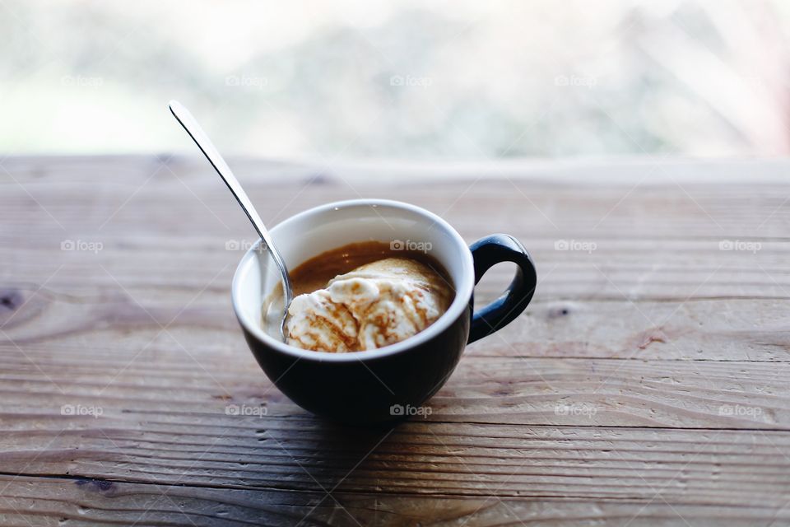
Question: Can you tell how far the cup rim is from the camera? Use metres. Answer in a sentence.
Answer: The range from the camera to the cup rim is 0.317 m.

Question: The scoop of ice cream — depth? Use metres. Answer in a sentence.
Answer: The camera's distance to the scoop of ice cream comes out to 0.347 m.

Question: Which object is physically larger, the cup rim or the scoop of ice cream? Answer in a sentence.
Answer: Size-wise, of the scoop of ice cream and the cup rim, the bigger one is the cup rim.

